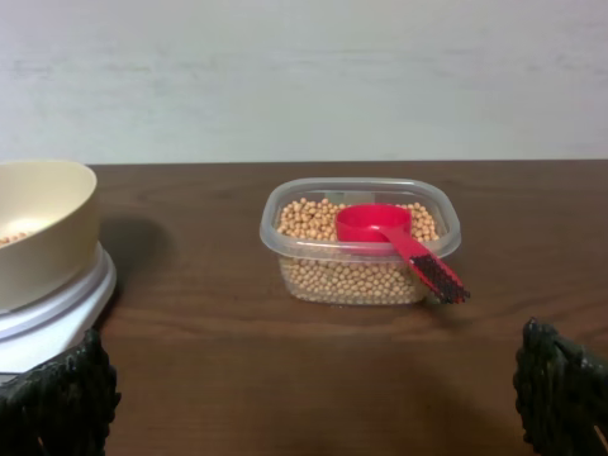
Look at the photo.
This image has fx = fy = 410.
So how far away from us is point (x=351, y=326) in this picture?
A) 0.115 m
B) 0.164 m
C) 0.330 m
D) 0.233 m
C) 0.330 m
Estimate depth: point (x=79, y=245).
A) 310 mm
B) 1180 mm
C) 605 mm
A) 310 mm
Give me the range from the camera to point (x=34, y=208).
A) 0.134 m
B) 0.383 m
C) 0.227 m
B) 0.383 m
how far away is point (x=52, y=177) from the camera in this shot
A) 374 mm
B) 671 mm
A) 374 mm
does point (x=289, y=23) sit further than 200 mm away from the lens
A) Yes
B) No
A) Yes
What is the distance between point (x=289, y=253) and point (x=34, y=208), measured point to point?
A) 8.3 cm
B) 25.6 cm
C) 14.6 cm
B) 25.6 cm
